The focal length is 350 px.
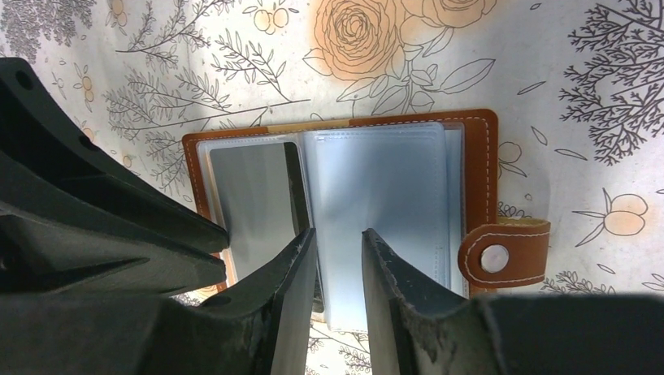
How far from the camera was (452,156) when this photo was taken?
5.24 inches

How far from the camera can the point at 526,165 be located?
126 millimetres

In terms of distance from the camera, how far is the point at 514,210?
132 mm

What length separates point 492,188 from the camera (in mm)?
132

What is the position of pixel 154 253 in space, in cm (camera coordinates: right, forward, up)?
(-7.5, 15.0, -2.8)

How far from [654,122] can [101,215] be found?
197 mm

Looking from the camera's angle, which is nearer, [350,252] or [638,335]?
[638,335]

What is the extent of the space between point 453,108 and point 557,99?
34 millimetres

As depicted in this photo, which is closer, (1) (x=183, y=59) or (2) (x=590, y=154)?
(2) (x=590, y=154)

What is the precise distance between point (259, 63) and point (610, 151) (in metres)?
0.147

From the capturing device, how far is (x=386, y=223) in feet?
0.488

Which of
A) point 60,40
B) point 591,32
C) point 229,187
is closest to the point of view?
point 591,32

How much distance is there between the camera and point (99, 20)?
0.216 metres

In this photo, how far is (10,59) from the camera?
0.143 m

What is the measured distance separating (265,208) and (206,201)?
43 millimetres

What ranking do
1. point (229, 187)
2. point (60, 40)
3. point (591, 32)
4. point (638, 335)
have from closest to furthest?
point (638, 335) → point (591, 32) → point (229, 187) → point (60, 40)

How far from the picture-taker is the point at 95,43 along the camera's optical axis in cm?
22.4

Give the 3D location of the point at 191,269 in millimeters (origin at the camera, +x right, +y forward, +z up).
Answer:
(-63, 159, -37)

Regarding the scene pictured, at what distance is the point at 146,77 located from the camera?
0.209 metres

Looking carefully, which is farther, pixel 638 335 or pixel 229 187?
pixel 229 187

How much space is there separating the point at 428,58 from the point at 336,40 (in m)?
0.041

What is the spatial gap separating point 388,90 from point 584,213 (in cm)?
8.5

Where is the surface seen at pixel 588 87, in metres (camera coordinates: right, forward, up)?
(0.084, 0.112, 0.033)
